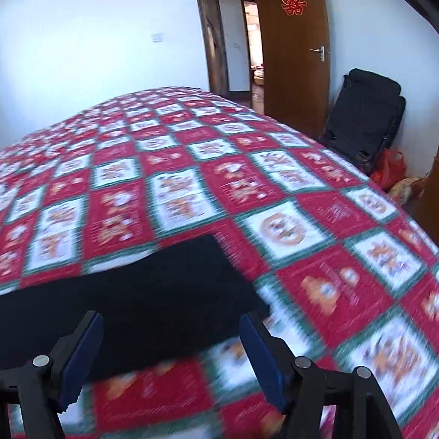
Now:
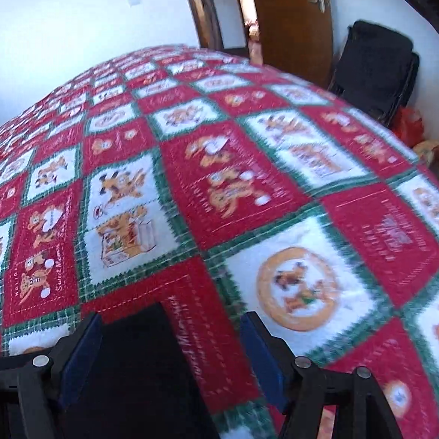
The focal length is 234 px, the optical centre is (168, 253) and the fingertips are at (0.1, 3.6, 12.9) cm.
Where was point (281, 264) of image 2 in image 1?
[273, 220]
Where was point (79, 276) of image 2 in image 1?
[154, 227]
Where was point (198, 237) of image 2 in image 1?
[228, 209]
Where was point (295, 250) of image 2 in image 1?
[280, 214]
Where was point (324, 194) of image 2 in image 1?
[296, 193]
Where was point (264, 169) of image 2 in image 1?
[262, 181]
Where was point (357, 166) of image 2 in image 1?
[319, 182]
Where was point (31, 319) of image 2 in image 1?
[115, 251]
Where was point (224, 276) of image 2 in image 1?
[243, 225]
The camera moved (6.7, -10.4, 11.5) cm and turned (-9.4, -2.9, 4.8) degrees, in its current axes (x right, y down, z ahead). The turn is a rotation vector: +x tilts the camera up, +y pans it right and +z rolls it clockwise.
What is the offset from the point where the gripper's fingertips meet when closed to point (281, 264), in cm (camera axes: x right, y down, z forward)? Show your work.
Match in image 1: (273, 220)
Lens distortion: significant, but it mostly cancels in the depth
Without the rotation = (273, 220) rotated by (9.4, 2.9, -4.8) degrees = (287, 168)
Parallax in y = 168 - 264 = -96 px
Pixels from centre = 168 - 253 = -85 px
Depth = (focal length * move down - pixels from centre * move ahead) / parallax = (234 * (-10.4) - (-85) * 11.5) / (-96) = (-2433.6 - (-977.5)) / (-96) = -1456.1 / (-96) = 15.2 cm
Right of the camera: about 8.1 cm
Down from the camera: about 0.8 cm
From the fingertips = (right, down, depth) - fingertips = (8.1, 0.8, 15.2) - (0.1, 3.6, 12.9) = (8.0, -2.8, 2.3) cm
If I closed now, would that point be between the fingertips? no
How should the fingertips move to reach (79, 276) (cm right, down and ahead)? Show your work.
Match in image 1: (154, 227)
Lens distortion: small
Without the rotation = (154, 227) rotated by (9.4, 2.9, -4.8) degrees = (162, 188)
Parallax in y = 188 - 276 = -88 px
Pixels from centre = 188 - 253 = -65 px
Depth = (focal length * move down - pixels from centre * move ahead) / parallax = (234 * (-10.4) - (-65) * 11.5) / (-88) = (-2433.6 - (-747.5)) / (-88) = -1686.1 / (-88) = 19.2 cm
Right of the camera: about -7.7 cm
Down from the camera: about 2.0 cm
From the fingertips = (right, down, depth) - fingertips = (-7.7, 2.0, 19.2) - (0.1, 3.6, 12.9) = (-7.8, -1.6, 6.3) cm
If I closed now, would that point be between the fingertips? no
